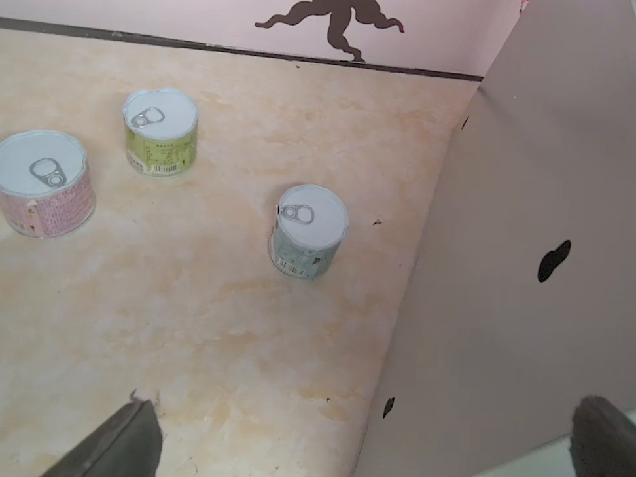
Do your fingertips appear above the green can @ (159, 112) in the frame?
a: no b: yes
a
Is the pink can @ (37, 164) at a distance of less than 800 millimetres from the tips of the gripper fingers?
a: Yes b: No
a
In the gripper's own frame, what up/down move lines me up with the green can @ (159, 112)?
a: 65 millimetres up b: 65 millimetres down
b
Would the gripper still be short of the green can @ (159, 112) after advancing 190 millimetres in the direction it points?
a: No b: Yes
b
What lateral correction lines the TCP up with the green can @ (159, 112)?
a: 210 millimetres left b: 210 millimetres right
a
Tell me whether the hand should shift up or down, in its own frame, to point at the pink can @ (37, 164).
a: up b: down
b
